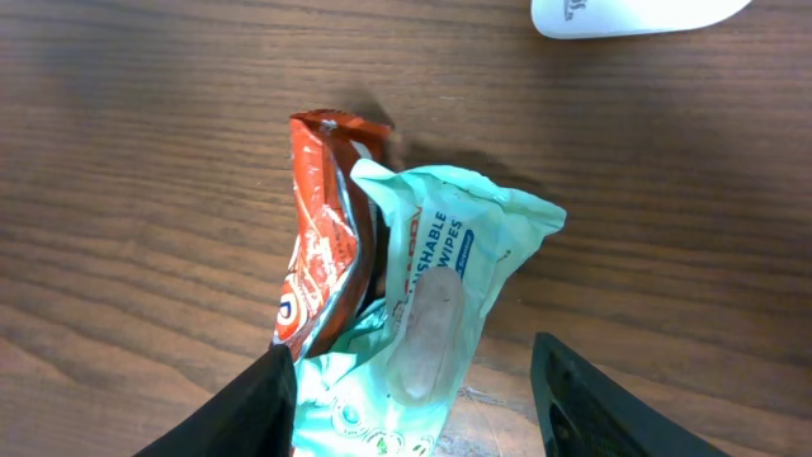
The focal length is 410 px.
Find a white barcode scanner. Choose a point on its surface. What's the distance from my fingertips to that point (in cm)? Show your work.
Where the fingertips would meet: at (401, 378), depth ≈ 9.5 cm
White barcode scanner: at (567, 19), depth ≈ 17.8 cm
Forward = object depth − fingertip depth = 17.8 − 9.5 = 8.3 cm
Right of the fingertips ≈ 7.2 cm
Down from the fingertips ≈ -12.5 cm
Distance = √(forward² + right² + down²) = √(8.3² + 7.2² + (-12.5)²) = 16.6 cm
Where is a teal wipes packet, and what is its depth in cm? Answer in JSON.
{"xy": [470, 226], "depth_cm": 14.1}
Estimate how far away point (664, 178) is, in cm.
16.9
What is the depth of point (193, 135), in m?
0.213
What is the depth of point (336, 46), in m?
0.211
